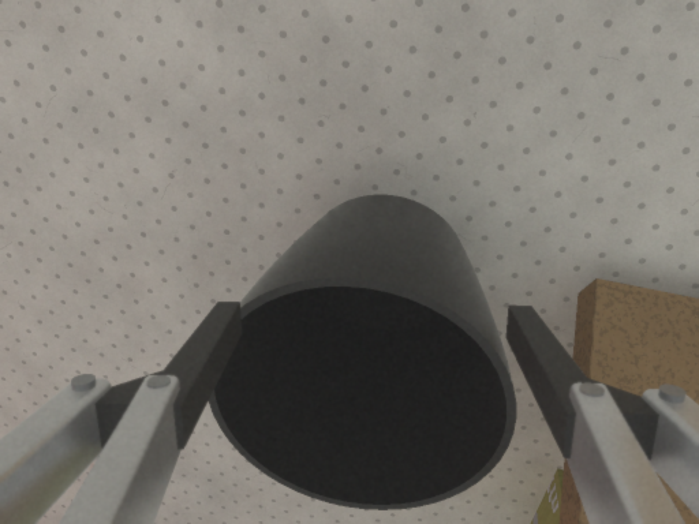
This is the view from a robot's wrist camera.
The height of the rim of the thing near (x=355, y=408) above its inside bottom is 93 mm.
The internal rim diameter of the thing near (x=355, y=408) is 104 mm.
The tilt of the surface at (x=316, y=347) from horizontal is 78°.
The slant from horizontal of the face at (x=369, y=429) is 81°.
